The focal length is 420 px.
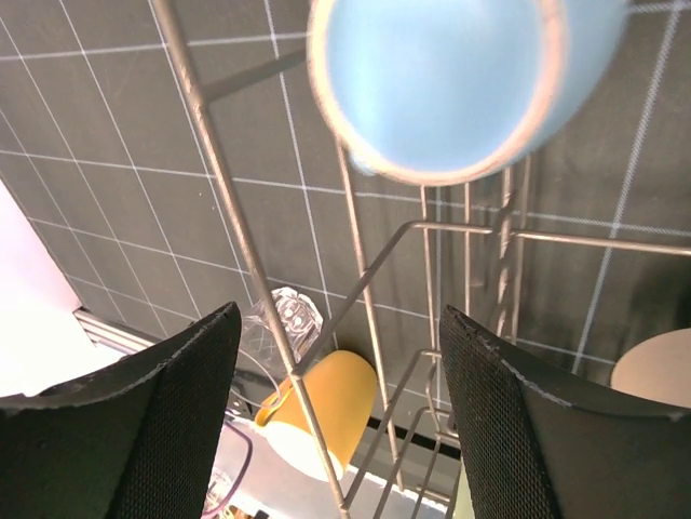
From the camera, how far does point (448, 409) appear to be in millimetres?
414

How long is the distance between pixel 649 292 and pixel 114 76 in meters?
0.438

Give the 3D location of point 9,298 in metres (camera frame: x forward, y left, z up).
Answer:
(0.679, 0.549, -0.065)

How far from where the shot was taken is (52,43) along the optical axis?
0.379 meters

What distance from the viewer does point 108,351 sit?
0.810 m

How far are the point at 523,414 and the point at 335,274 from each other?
30.1 cm

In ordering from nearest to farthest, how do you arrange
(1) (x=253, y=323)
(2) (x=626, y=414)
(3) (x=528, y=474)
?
(2) (x=626, y=414)
(3) (x=528, y=474)
(1) (x=253, y=323)

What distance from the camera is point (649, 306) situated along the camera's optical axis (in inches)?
10.07

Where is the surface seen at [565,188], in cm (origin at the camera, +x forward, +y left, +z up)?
(24.0, -12.5, 4.0)

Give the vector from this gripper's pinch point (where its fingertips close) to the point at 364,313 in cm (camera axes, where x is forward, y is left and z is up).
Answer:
(23.9, -1.9, -3.1)

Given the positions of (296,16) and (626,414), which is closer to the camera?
(626,414)

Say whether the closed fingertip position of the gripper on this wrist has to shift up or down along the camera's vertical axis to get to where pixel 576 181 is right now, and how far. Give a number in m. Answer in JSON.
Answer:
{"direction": "up", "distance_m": 0.062}

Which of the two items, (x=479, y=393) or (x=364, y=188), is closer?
(x=479, y=393)

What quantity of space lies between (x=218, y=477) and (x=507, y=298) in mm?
836

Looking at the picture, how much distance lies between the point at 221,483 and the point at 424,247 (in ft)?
2.747

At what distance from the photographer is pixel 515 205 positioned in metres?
0.260

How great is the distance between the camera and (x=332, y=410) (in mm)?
371

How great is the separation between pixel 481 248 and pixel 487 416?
0.206 m

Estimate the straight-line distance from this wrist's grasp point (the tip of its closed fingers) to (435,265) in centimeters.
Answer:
18.2

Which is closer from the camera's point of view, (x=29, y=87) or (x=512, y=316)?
(x=512, y=316)

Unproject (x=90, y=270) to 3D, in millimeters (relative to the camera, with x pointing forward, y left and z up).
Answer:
(635, 390, -18)

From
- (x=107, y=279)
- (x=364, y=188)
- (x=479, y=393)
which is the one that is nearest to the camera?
(x=479, y=393)

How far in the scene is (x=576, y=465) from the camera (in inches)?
2.39

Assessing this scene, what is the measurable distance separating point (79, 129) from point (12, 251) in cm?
35.6

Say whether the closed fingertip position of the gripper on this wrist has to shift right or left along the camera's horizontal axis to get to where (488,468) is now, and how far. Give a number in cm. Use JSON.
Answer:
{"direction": "right", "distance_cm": 3.5}

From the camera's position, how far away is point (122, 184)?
455 millimetres

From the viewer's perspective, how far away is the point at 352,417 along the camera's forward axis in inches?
14.99
